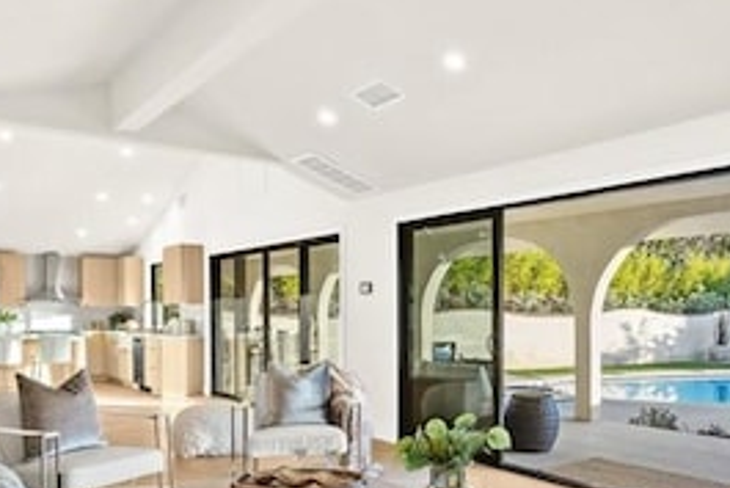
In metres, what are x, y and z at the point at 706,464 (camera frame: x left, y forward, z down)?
(-2.73, 5.62, 1.77)

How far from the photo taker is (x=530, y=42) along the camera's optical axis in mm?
3873

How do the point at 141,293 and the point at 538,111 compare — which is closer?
the point at 538,111

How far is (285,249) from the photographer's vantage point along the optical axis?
805 cm

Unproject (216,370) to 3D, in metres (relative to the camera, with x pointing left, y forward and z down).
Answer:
(1.87, 9.47, 1.66)

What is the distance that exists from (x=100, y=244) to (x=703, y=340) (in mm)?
8581

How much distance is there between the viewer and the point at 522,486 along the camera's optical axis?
4.75 metres

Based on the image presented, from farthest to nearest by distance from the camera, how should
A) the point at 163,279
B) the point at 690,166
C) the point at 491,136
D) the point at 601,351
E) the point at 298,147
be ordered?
1. the point at 163,279
2. the point at 601,351
3. the point at 298,147
4. the point at 491,136
5. the point at 690,166

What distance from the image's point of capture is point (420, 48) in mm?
4207

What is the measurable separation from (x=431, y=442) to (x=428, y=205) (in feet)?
11.9

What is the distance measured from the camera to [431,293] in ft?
19.9

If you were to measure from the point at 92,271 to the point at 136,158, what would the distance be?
353 cm

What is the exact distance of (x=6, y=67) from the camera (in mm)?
4866

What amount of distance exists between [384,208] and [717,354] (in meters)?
4.93

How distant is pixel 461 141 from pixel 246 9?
6.70 feet

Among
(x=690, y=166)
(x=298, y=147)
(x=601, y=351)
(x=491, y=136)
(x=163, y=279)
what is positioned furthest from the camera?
(x=163, y=279)

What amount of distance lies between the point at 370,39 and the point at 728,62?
6.13 feet

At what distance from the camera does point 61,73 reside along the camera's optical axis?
5276 mm

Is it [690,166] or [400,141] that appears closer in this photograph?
[690,166]

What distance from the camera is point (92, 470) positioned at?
146 inches

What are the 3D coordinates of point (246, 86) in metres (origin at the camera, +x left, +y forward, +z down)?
(0.81, 5.39, -1.07)

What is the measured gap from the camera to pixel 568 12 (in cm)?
357

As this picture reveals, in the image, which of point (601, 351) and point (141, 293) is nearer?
point (601, 351)
